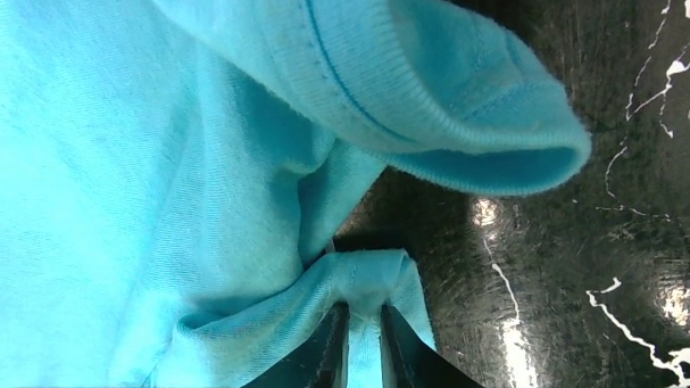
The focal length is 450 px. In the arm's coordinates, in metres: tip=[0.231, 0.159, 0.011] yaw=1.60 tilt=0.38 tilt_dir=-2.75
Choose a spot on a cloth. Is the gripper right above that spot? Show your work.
Cloth: at (198, 128)
Going straight down, the gripper lands at: (362, 316)
Offset right in the image ≈ -0.042 m
Offset up in the image ≈ 0.063 m
Image right, in the arm's axes = (cos(yaw), sin(yaw)) = (cos(1.60), sin(1.60)) = (-0.029, 1.000)
Image up, in the arm's axes = (-sin(yaw), cos(yaw)) = (-1.000, -0.029)
Move = offset right × image right + offset up × image up = -0.042 × (-0.029, 1.000) + 0.063 × (-1.000, -0.029) = (-0.062, -0.044) m
New position = tip + move = (0.231, 0.159) + (-0.062, -0.044) = (0.169, 0.115) m
Distance to move = √((-0.062)² + (-0.044)²) = 0.076 m
Lined up (within 0.02 m)? 0.076 ≥ 0.02, so no
